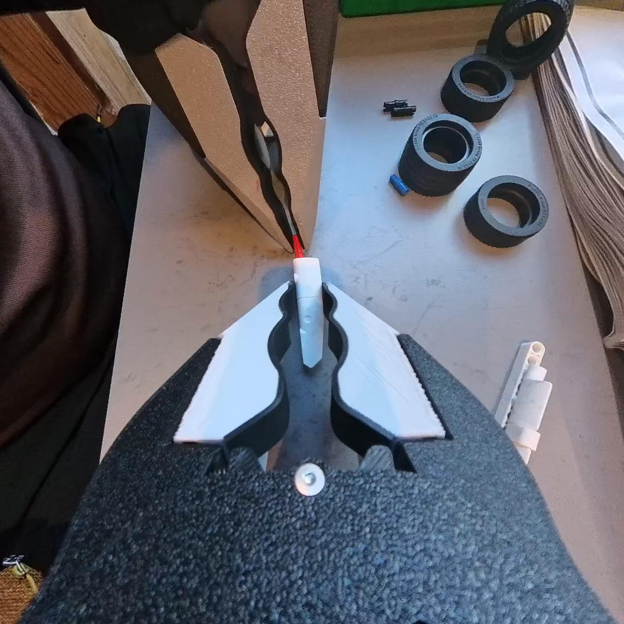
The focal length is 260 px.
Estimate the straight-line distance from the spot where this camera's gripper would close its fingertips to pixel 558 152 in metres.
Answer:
0.190

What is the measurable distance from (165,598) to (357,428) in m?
0.047

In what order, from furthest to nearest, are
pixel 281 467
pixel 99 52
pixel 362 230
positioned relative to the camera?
pixel 99 52 → pixel 362 230 → pixel 281 467

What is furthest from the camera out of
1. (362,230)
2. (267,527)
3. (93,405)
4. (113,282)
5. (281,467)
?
(113,282)

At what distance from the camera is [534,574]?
0.133 feet

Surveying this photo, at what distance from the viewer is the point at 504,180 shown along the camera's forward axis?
15.8cm

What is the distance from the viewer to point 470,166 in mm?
151

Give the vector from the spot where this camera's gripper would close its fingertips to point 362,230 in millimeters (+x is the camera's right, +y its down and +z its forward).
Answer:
(33, -38, 13)

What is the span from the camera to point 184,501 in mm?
48

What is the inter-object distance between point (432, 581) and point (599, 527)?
0.543ft

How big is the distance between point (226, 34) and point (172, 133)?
0.296ft

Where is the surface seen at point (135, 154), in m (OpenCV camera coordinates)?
(-0.197, -0.176, 0.292)

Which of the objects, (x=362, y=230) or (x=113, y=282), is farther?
(x=113, y=282)

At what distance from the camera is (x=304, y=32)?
3.97 inches

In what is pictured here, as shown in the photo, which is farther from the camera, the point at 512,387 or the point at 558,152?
the point at 558,152

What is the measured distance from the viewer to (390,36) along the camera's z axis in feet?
0.669

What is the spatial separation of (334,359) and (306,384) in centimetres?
2.1

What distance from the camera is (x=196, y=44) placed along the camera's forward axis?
10.6cm

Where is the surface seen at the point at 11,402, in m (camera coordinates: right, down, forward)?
(-0.218, 0.066, 0.190)

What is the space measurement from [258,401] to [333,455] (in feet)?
0.280

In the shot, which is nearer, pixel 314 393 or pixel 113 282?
pixel 314 393

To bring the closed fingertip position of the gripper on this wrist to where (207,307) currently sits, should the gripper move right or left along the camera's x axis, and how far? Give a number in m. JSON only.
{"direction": "left", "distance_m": 0.061}

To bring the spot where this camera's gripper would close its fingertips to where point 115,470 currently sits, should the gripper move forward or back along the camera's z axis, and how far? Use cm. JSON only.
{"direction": "back", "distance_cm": 9.6}

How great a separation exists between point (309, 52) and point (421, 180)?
9.3cm

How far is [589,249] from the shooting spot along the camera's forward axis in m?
0.157

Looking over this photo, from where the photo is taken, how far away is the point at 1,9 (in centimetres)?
24.9

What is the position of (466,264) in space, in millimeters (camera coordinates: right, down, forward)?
(95, -29, 161)
